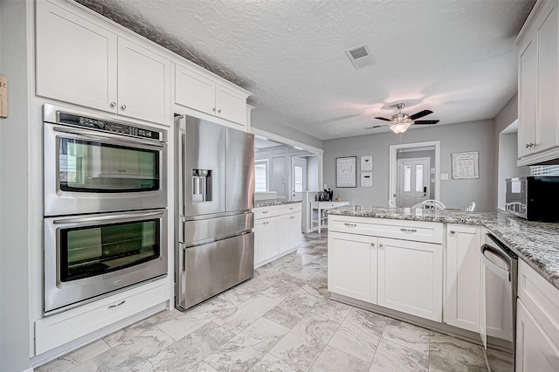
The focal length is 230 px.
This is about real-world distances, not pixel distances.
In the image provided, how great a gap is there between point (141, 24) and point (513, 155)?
5.62 metres

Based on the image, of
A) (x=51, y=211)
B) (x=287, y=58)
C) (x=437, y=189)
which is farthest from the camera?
(x=437, y=189)

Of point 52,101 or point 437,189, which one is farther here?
point 437,189

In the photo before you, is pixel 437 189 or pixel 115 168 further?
pixel 437 189

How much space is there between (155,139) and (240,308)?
1731 mm

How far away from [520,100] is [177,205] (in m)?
2.98

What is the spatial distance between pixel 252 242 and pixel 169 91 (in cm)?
184

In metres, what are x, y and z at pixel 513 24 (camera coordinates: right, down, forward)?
(1.82, -1.26, 1.77)

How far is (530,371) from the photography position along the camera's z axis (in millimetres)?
864

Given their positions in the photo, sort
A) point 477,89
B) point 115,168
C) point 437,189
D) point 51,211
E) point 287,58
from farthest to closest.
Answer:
point 437,189 → point 477,89 → point 287,58 → point 115,168 → point 51,211

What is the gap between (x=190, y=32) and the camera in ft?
6.26

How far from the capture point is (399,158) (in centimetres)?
648

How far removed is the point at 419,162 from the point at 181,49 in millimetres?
6242

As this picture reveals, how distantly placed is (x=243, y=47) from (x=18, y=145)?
175 cm

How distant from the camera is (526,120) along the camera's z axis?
169 cm

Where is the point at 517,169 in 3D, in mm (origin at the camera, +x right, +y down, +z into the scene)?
(4034, -274, 3850)

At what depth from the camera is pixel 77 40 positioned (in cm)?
152

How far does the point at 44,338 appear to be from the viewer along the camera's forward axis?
4.61ft

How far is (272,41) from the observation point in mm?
1989

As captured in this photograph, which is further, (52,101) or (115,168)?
(115,168)

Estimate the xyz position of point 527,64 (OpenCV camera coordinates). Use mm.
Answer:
(1766, -869, 1620)

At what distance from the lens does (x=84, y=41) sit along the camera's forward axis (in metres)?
1.55

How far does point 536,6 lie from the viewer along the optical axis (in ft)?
4.66
